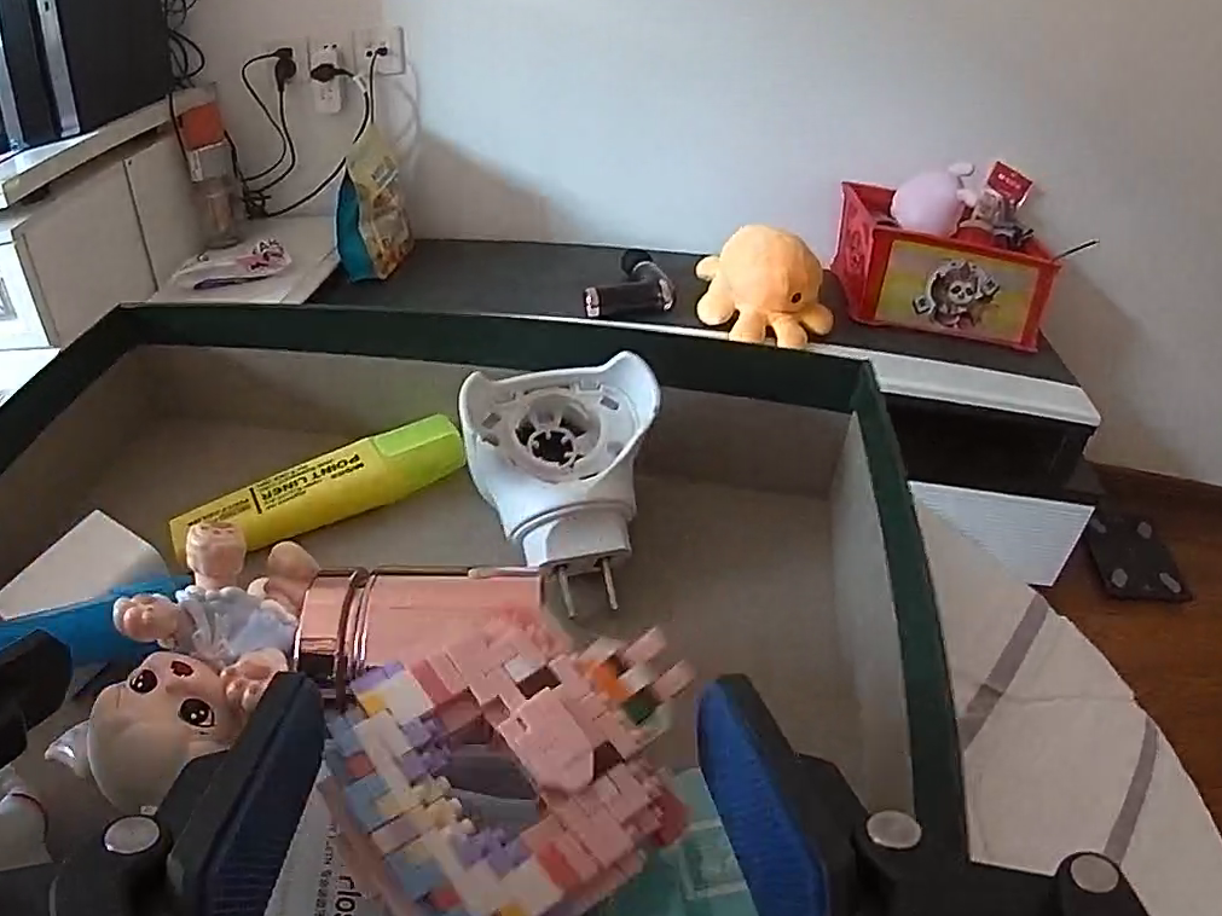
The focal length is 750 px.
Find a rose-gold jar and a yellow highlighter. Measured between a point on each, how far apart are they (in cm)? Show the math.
Rose-gold jar: at (362, 620), depth ~ 15.4 cm
Yellow highlighter: at (388, 467), depth ~ 23.9 cm
Gap across the image ~ 3.7 cm
Depth gap = 23.9 - 15.4 = 8.5 cm
Straight-line distance = sqrt(gap across the image**2 + depth gap**2) = sqrt(3.7**2 + 8.5**2) = 9.3 cm
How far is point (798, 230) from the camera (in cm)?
112.3
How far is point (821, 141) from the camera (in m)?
1.022
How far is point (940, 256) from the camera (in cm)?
90.2
